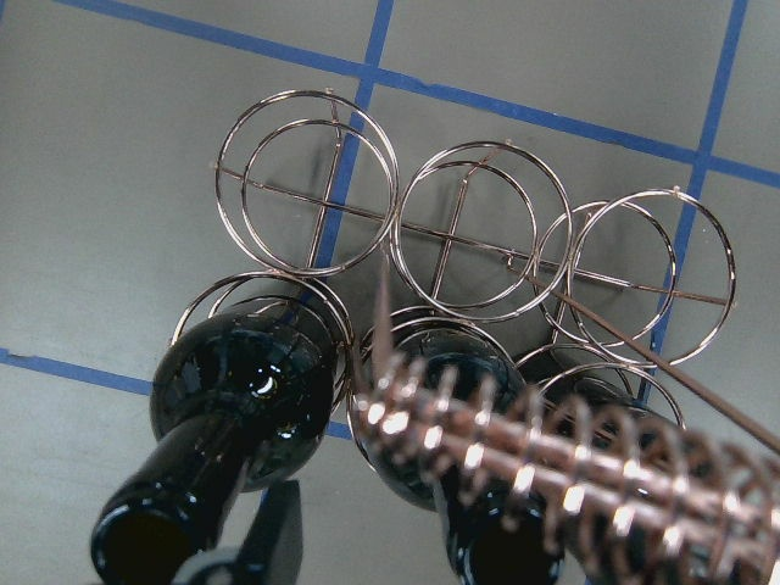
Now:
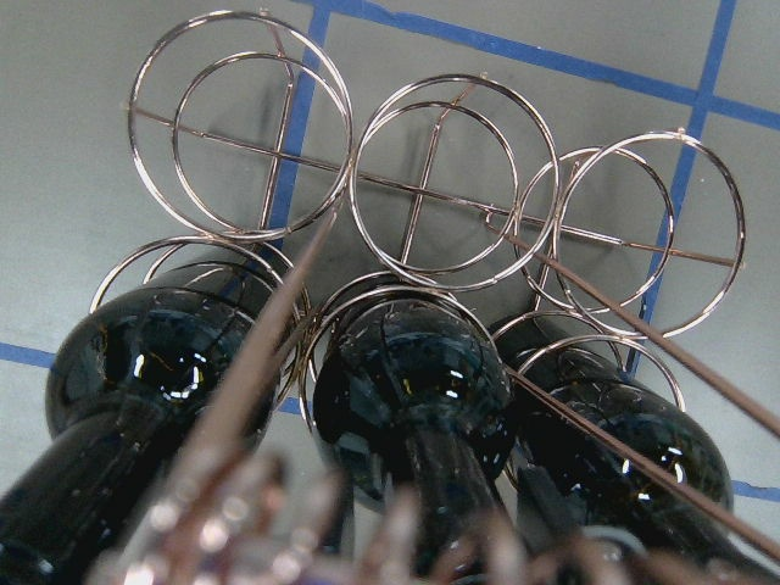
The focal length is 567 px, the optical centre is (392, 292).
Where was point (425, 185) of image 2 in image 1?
[454, 232]
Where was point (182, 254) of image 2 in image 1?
[240, 291]
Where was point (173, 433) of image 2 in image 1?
[263, 427]
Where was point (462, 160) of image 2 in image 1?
[487, 210]
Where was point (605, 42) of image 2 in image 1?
[613, 109]
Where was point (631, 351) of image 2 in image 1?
[642, 382]
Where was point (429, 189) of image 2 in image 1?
[457, 235]
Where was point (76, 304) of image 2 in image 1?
[143, 331]
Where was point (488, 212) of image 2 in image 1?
[509, 256]
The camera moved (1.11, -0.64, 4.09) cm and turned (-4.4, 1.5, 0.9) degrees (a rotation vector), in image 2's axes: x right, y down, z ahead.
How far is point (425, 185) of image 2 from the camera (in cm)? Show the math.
Same point in image 1: (454, 232)
Lens distortion: small
Corrected for the turn = (454, 232) rotated by (4.4, -1.5, -0.9) degrees = (438, 187)
Shift in x = 438 - 425 = 13 px
Pixels from centre = 438 - 392 = 46 px
Depth = (focal length × move right - pixels from centre × move ahead) / shift = (567 × 1.11 - 46 × 4.09) / 13 = (629.37 - 188.14) / 13 = 441.23 / 13 = 33.9 cm
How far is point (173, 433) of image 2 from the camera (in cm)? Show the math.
Same point in image 1: (263, 427)
Lens distortion: small
Corrected for the turn = (263, 427) rotated by (4.4, -1.5, -0.9) degrees = (251, 385)
Shift in x = 251 - 173 = 78 px
Pixels from centre = 251 - 392 = -141 px
Depth = (focal length × move right - pixels from centre × move ahead) / shift = (567 × 1.11 - (-141) × 4.09) / 78 = (629.37 - (-576.69)) / 78 = 1206.06 / 78 = 15.5 cm
